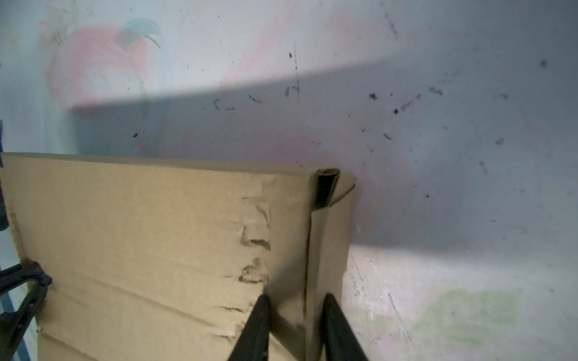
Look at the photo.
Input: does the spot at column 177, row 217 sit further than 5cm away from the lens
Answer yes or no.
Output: Yes.
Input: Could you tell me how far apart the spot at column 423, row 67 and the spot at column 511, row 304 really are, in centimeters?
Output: 11.4cm.
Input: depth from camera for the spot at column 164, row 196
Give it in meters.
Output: 0.104m.
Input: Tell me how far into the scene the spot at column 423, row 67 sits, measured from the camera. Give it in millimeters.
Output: 96mm.
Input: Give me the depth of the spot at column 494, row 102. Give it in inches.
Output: 3.5in.
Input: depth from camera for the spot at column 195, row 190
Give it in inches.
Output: 3.8in.
